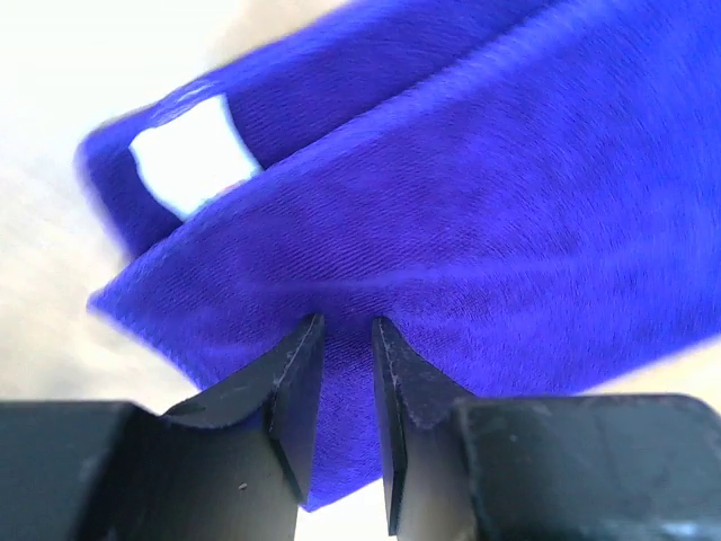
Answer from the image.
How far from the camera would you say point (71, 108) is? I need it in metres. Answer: 0.110 m.
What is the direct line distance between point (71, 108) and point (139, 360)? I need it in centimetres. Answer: 8.4 cm.
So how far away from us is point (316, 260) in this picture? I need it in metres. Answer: 0.138 m.
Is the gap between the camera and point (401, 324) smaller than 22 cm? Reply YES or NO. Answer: YES.
